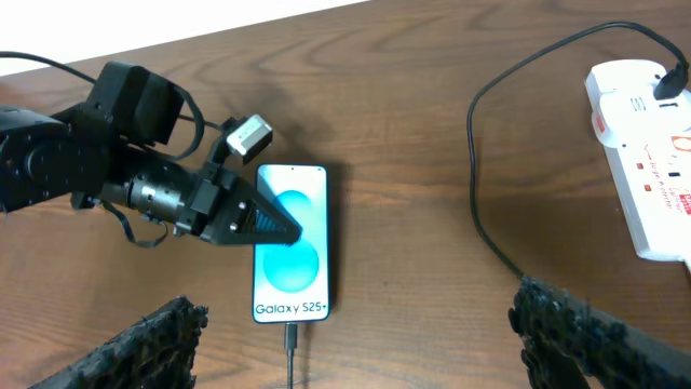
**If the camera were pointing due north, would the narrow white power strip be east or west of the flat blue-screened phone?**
East.

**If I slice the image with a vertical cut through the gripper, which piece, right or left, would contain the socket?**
Right.

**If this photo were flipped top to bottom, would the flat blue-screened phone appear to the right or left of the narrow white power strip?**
Left.

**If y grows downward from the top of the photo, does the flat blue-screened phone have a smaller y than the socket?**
No.

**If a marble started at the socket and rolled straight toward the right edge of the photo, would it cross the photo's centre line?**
No.

